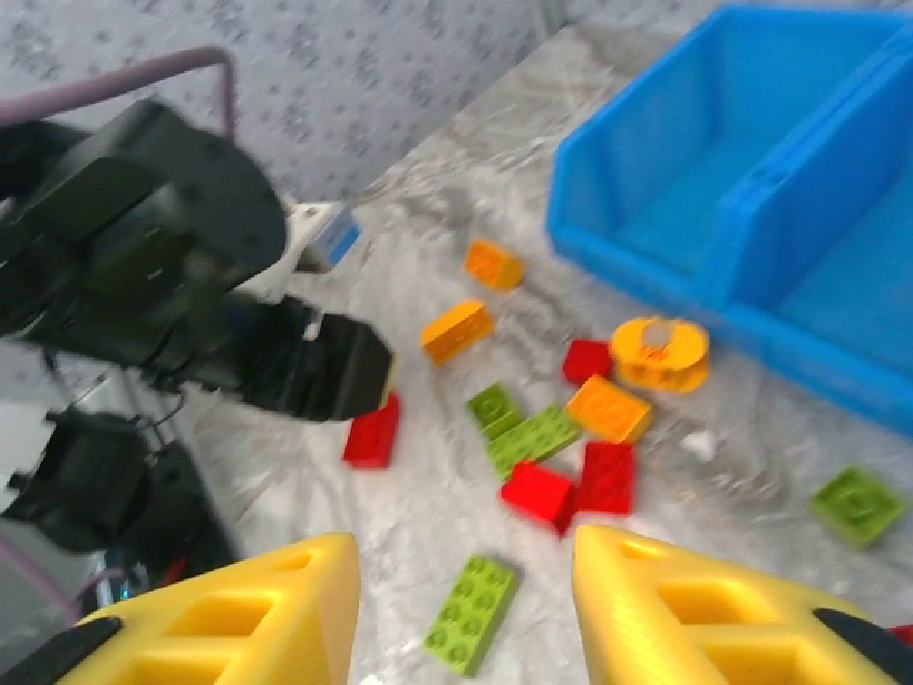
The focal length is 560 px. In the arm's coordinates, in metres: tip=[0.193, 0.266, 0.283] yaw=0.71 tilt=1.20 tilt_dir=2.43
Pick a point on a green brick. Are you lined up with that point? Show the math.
Green brick: pixel (464, 628)
Spot straight below the gripper: below the picture
Gap right in the picture ≈ -0.095 m
Gap up in the picture ≈ 0.058 m
Picture right, in the arm's axes = (cos(yaw), sin(yaw)) = (cos(0.71), sin(0.71)) = (0.758, 0.652)
Picture up, in the arm's axes = (-sin(yaw), cos(yaw)) = (-0.652, 0.758)
Move = gap right × picture right + gap up × picture up = -0.095 × (0.758, 0.652) + 0.058 × (-0.652, 0.758) = (-0.110, -0.018) m
Target = tip + move = (0.193, 0.266) + (-0.110, -0.018) = (0.083, 0.248) m
Distance to move = √((-0.110)² + (-0.018)²) = 0.111 m
Lined up (within 0.02 m)? 0.111 ≥ 0.02, so no
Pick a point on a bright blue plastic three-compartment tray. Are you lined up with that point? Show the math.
Bright blue plastic three-compartment tray: pixel (736, 191)
Spot straight below the gripper: below the picture
Gap right in the picture ≈ 0.121 m
Gap up in the picture ≈ 0.250 m
Picture right, in the arm's axes = (cos(yaw), sin(yaw)) = (cos(0.71), sin(0.71)) = (0.758, 0.652)
Picture up, in the arm's axes = (-sin(yaw), cos(yaw)) = (-0.652, 0.758)
Move = gap right × picture right + gap up × picture up = 0.121 × (0.758, 0.652) + 0.250 × (-0.652, 0.758) = (-0.071, 0.268) m
Target = tip + move = (0.193, 0.266) + (-0.071, 0.268) = (0.122, 0.534) m
Distance to move = √((-0.071)² + 0.268²) = 0.277 m
Lined up (within 0.02 m)? 0.277 ≥ 0.02, so no
